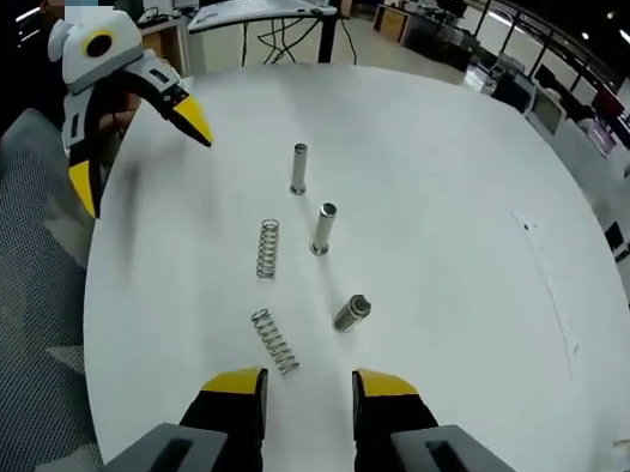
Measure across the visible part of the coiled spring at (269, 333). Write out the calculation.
True span ≈ 5.3 cm
Edges: (257, 311), (290, 370)
Span in pixels = √((290 − 257)² + (370 − 311)²) = 68 px
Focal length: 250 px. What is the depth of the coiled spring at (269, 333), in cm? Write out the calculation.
Depth = focal length × true span / span in pixels = 250 × 5.3 / 68 = 19.5 cm
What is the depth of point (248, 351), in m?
0.19
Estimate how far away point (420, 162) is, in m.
0.31
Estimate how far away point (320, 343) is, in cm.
19.3
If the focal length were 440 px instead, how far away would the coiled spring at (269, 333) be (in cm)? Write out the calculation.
Depth = focal length × true span / span in pixels = 440 × 5.3 / 68 = 34.3 cm
